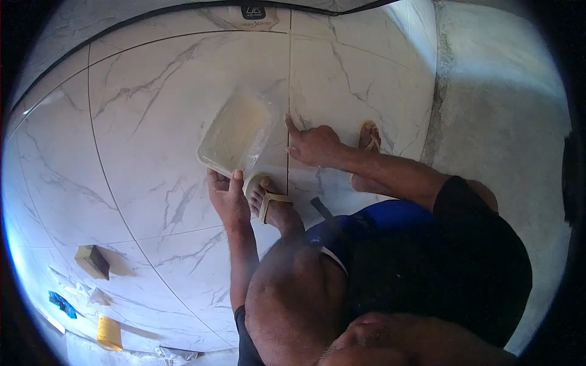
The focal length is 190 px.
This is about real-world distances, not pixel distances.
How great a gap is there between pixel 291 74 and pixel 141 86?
0.35 meters

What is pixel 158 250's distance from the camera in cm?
44.4

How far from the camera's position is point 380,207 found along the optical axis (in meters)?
0.49

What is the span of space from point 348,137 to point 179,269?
27.79 inches

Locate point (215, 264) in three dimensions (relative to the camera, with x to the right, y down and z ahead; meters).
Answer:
(-0.256, 0.295, 0.562)

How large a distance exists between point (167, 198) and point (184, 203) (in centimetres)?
4.8

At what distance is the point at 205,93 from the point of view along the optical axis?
1.105 ft

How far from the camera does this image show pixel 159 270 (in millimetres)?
472

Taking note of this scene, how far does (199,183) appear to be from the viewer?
1.383ft

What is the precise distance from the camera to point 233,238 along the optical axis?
35.2 centimetres

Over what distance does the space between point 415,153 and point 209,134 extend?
0.87 meters

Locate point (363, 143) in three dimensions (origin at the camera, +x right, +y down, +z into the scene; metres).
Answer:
(0.230, -0.111, 0.552)

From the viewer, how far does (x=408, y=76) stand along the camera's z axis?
0.53m

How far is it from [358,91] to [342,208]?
409 millimetres

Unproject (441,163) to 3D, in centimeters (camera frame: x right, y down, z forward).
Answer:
(72.4, -7.4, 68.1)

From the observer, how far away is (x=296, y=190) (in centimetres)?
54.5

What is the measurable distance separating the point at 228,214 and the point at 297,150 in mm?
214

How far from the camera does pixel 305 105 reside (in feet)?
1.47
